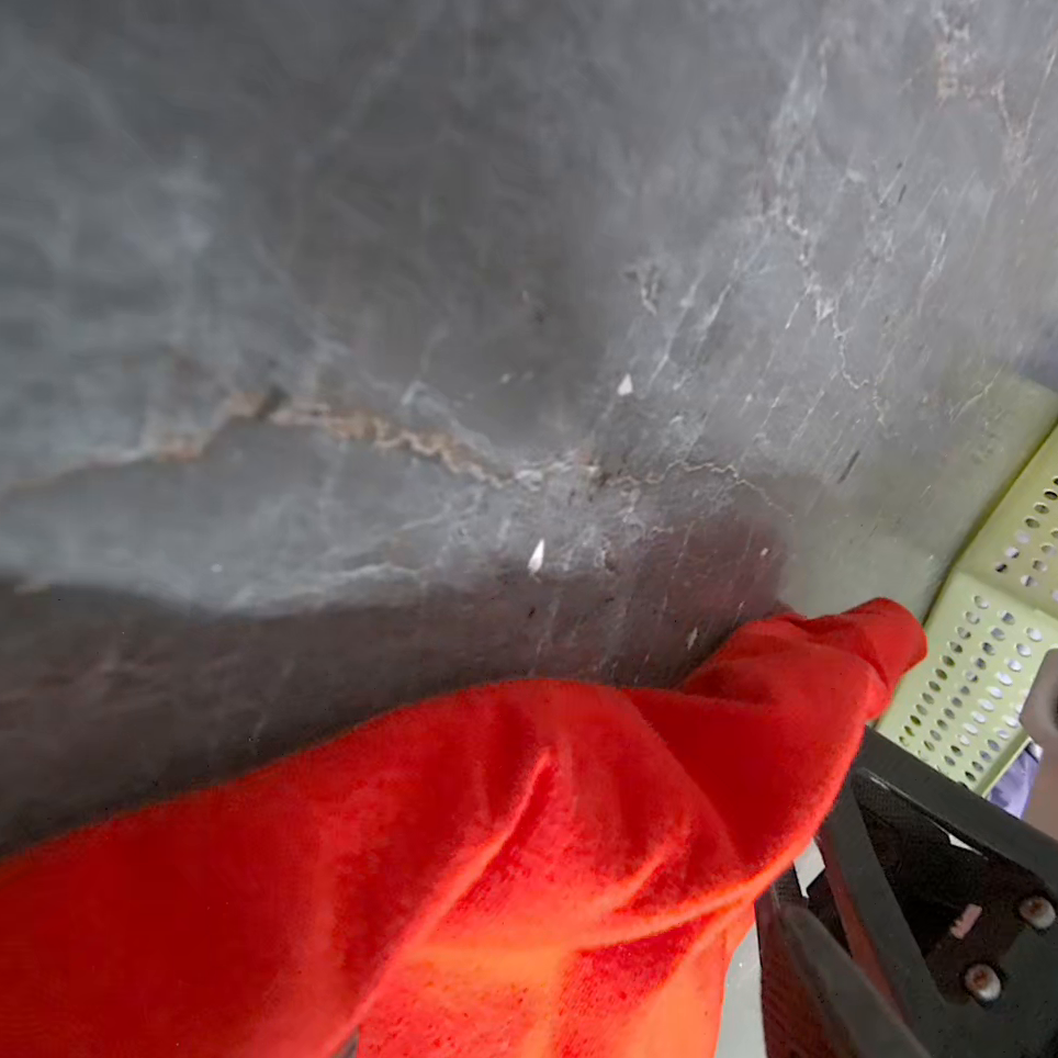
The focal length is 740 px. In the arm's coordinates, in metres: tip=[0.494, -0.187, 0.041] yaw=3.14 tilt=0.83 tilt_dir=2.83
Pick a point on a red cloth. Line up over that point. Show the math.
Red cloth: pixel (484, 879)
Where the gripper would land: (541, 961)
Gap right in the picture ≈ -0.003 m
Gap up in the picture ≈ 0.016 m
Picture right, in the arm's axes = (cos(yaw), sin(yaw)) = (cos(3.14), sin(3.14)) = (-1.000, 0.002)
Picture up, in the arm's axes = (-sin(yaw), cos(yaw)) = (-0.002, -1.000)
Move = gap right × picture right + gap up × picture up = -0.003 × (-1.000, 0.002) + 0.016 × (-0.002, -1.000) = (0.003, -0.016) m
Target = tip + move = (0.494, -0.187) + (0.003, -0.016) = (0.497, -0.203) m
Distance to move = √(0.003² + (-0.016)²) = 0.016 m
Lined up already (within 0.02 m)? 0.016 < 0.02, so yes
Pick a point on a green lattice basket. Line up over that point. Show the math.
Green lattice basket: pixel (1033, 595)
Where the gripper would land: (541, 961)
Gap right in the picture ≈ 0.387 m
Gap up in the picture ≈ -0.192 m (measured parallel to the ground, though from here the point appears above the landing spot)
Picture right, in the arm's axes = (cos(yaw), sin(yaw)) = (cos(3.14), sin(3.14)) = (-1.000, 0.002)
Picture up, in the arm's axes = (-sin(yaw), cos(yaw)) = (-0.002, -1.000)
Move = gap right × picture right + gap up × picture up = 0.387 × (-1.000, 0.002) + (-0.192) × (-0.002, -1.000) = (-0.387, 0.193) m
Target = tip + move = (0.494, -0.187) + (-0.387, 0.193) = (0.107, 0.006) m
Distance to move = √((-0.387)² + 0.193²) = 0.432 m
Lined up already (within 0.02 m)? 0.432 ≥ 0.02, so no
